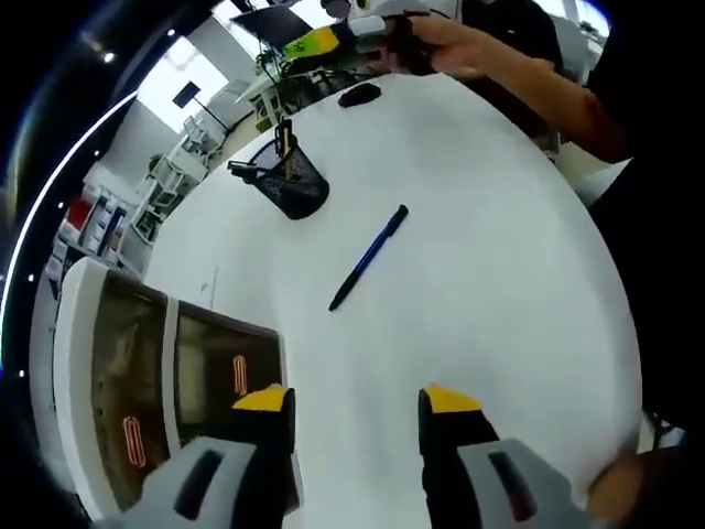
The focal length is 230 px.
Prompt: Could you estimate how far pixel column 226, row 177 is from the camera in centimeters? Answer in JSON.
Response: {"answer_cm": 55.1}

Prompt: Could you estimate how far pixel column 379, row 386 is from the camera in centimeters? Answer in JSON.
Response: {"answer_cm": 20.9}

Prompt: Could you estimate how far pixel column 527, row 420 is from the camera in centimeters? Answer in JSON.
Response: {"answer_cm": 13.9}

Prompt: Could you estimate how far pixel column 272, row 393 is from the camera in centimeters? Answer in JSON.
Response: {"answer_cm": 9.7}

Prompt: Could you estimate how far pixel column 172, row 204 is from the camera in centimeters? Answer in JSON.
Response: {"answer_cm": 267.5}

Prompt: Could you estimate how far pixel column 303, row 278 is from the camera in centimeters? Answer in JSON.
Response: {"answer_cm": 29.3}

Prompt: i need the depth for pixel column 522, row 363
(Unit: centimeters) Answer in JSON.
Response: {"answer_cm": 16.2}

